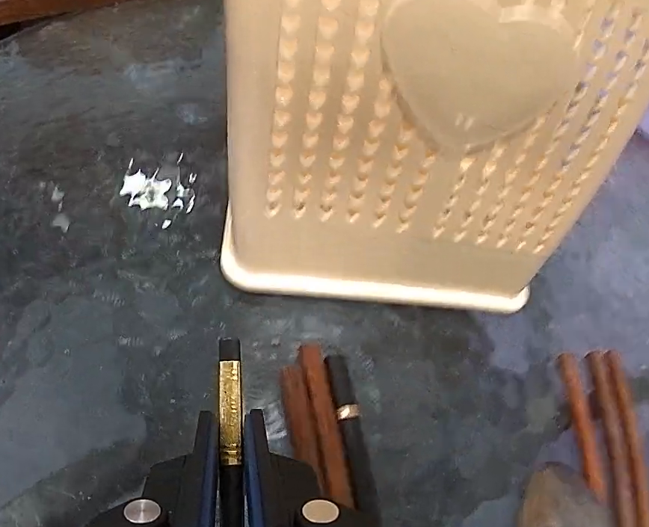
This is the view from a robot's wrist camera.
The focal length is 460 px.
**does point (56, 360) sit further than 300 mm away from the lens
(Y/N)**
N

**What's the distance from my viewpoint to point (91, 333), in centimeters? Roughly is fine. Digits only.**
15

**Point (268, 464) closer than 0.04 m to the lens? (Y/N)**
N

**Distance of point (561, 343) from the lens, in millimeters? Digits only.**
189

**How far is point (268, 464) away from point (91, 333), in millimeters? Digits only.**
98

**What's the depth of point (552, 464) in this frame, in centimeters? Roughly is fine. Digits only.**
15

